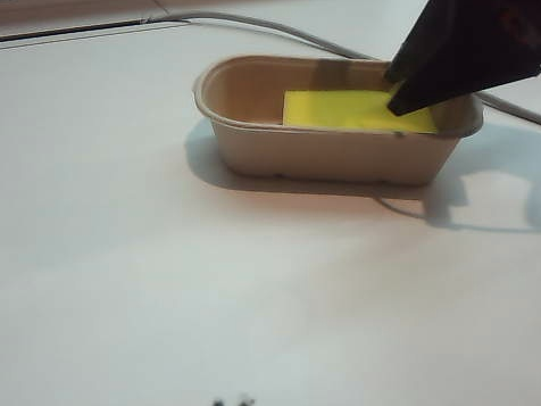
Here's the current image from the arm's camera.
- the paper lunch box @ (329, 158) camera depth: 13 in
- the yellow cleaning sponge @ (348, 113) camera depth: 14 in
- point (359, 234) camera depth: 12 in
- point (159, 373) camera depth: 9 in
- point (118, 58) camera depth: 19 in
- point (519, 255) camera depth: 12 in
